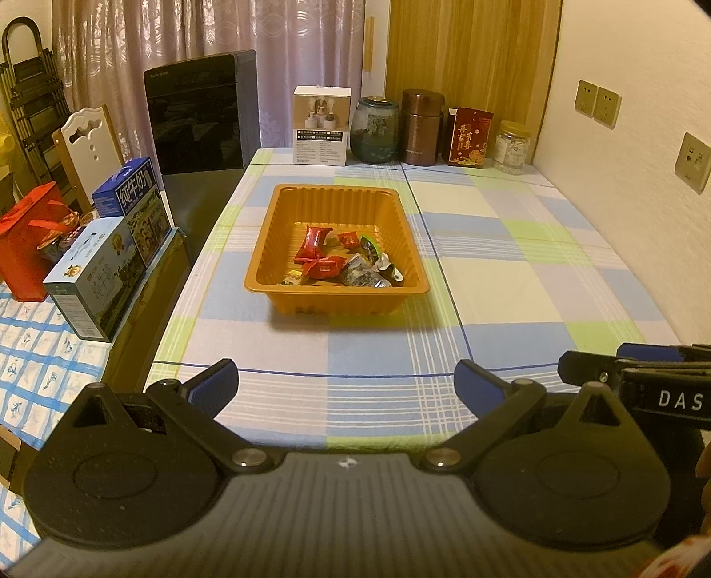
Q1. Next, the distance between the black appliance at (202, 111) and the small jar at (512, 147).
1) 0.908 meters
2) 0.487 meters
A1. 1)

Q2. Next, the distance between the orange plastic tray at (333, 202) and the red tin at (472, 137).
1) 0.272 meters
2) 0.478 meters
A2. 2)

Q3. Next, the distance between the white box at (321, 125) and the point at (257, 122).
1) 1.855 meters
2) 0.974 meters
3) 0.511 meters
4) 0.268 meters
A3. 3)

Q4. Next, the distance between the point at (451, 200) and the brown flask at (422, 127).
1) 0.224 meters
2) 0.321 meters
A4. 1)

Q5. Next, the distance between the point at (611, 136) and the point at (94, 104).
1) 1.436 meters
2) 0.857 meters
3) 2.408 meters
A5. 3)

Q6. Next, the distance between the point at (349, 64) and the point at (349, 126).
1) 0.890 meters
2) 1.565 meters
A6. 1)

